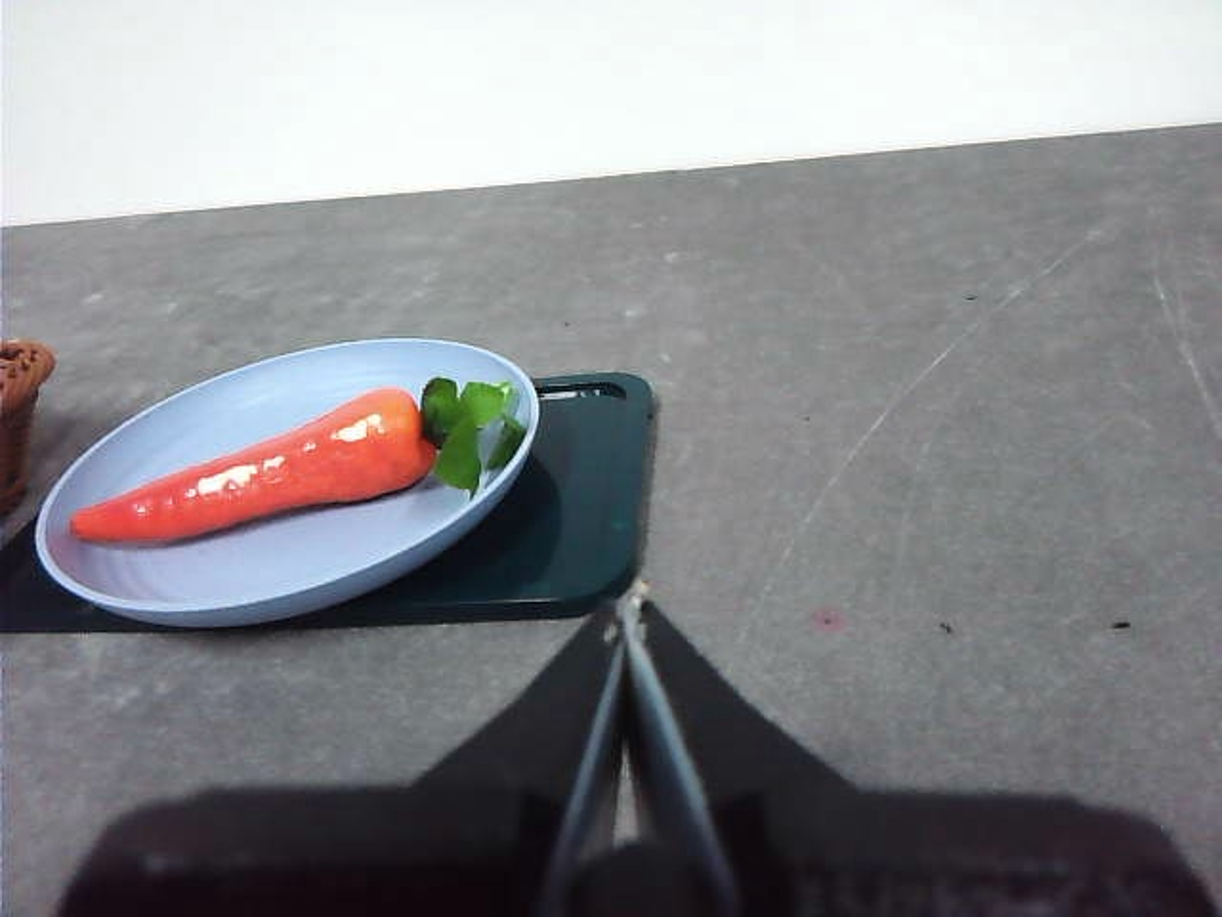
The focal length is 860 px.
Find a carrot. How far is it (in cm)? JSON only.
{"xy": [258, 472], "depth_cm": 33.5}
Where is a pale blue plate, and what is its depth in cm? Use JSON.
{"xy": [251, 575], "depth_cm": 32.5}
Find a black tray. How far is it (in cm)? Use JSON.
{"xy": [575, 518], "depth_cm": 33.5}
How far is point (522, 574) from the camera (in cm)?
31.0
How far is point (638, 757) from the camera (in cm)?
11.2
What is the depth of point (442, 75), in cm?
69.3
